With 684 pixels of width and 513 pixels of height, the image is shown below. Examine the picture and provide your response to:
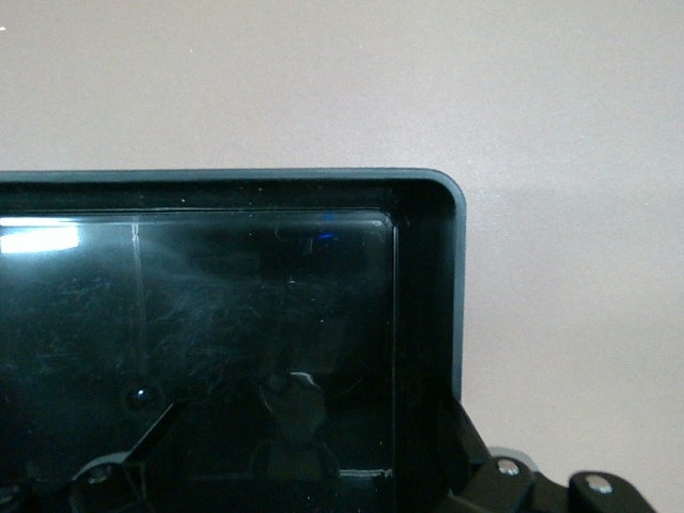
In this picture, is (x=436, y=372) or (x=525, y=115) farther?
(x=525, y=115)

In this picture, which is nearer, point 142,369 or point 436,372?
point 436,372

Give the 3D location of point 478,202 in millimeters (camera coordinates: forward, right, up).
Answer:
(239, 77, 32)

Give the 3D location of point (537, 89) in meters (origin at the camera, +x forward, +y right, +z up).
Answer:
(0.233, 0.109, 0.096)

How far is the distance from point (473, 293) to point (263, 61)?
180mm

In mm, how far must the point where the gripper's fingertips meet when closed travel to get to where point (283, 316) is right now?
88

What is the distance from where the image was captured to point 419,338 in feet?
0.64

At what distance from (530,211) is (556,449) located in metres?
0.15

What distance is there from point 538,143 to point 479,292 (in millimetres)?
92

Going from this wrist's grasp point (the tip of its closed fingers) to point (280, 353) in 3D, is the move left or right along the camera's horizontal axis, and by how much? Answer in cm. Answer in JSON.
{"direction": "left", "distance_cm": 2.7}

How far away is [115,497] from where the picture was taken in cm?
9.5

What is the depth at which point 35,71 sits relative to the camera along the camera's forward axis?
9.11 inches

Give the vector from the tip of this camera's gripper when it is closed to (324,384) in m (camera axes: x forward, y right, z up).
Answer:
(0.084, -0.001, -0.016)

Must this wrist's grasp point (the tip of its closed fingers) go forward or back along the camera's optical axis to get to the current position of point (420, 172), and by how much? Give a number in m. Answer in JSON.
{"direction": "back", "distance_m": 0.029}

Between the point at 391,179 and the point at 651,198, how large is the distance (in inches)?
7.56

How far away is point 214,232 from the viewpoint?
0.24 m

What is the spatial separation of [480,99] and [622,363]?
0.18 metres

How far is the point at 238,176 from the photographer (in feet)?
0.46

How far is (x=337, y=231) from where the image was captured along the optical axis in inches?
9.39

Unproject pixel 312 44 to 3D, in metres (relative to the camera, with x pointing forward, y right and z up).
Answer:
(0.231, -0.018, 0.120)

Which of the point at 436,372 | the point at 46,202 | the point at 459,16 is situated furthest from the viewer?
the point at 459,16

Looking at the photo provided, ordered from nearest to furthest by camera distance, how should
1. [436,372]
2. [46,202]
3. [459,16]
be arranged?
[436,372]
[46,202]
[459,16]

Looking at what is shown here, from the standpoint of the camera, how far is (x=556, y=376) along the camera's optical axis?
24.9cm

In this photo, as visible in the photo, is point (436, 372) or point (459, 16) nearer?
point (436, 372)

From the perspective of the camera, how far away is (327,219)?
23.8 cm

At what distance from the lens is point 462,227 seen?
5.59 inches

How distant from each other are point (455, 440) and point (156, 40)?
249 millimetres
